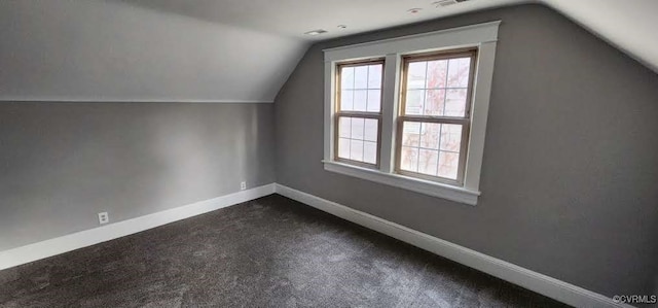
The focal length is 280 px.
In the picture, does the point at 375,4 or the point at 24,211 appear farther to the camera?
the point at 24,211

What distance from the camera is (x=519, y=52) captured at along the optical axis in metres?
2.10

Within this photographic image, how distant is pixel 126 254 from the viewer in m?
2.67

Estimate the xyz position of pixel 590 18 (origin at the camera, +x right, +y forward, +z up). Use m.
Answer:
(1.51, 1.59, 0.78)

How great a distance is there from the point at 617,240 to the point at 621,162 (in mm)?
541

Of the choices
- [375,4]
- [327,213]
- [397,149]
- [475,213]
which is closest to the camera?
[375,4]

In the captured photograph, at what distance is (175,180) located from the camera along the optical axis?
3.41 m

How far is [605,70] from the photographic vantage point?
180 cm

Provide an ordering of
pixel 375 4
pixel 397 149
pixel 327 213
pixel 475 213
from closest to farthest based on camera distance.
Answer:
pixel 375 4, pixel 475 213, pixel 397 149, pixel 327 213

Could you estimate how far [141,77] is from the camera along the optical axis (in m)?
2.77

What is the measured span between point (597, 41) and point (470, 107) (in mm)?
866

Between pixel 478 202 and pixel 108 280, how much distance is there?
321 cm

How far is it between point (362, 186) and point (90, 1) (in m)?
2.86

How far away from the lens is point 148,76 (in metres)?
2.79

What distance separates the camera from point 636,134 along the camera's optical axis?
176 cm

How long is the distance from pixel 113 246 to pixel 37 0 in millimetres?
2225

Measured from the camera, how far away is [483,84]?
2.26m

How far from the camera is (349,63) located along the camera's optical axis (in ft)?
10.8

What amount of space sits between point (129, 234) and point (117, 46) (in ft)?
6.56

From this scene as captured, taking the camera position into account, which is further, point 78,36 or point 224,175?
point 224,175

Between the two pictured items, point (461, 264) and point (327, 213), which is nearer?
point (461, 264)

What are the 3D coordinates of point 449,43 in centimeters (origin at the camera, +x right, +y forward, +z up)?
(104, 238, 95)

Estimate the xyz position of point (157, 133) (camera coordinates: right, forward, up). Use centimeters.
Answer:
(-199, 321, 24)
